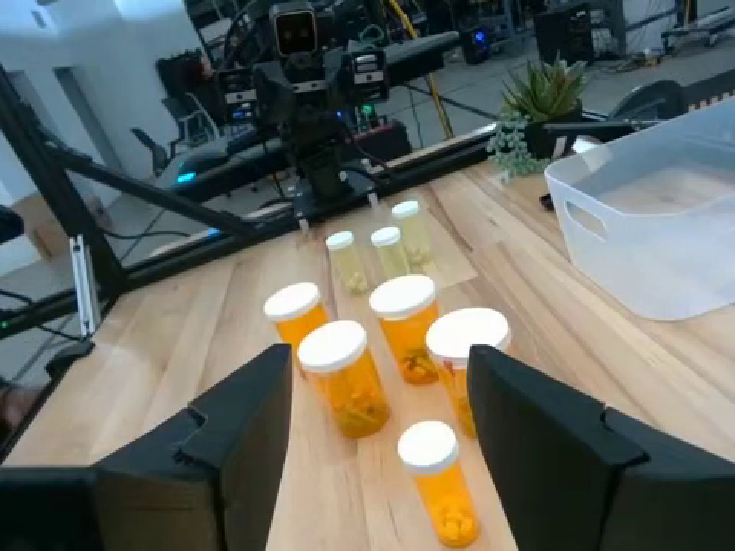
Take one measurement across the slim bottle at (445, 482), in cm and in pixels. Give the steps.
Actual span ≈ 2.2 cm
Edge pixels: (420, 494), (463, 474)
Span in pixels = √((463 − 420)² + (494 − 474)²) = 47 px
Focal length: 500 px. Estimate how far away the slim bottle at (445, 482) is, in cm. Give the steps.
Distance = focal length × actual span ÷ span in pixels = 500 × 2.2 ÷ 47 = 23.4 cm
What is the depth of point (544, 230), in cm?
47.6
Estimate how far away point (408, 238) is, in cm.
49.5
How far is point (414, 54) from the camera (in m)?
1.112
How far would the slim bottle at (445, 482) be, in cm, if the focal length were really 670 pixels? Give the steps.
Distance = focal length × actual span ÷ span in pixels = 670 × 2.2 ÷ 47 = 31.4 cm
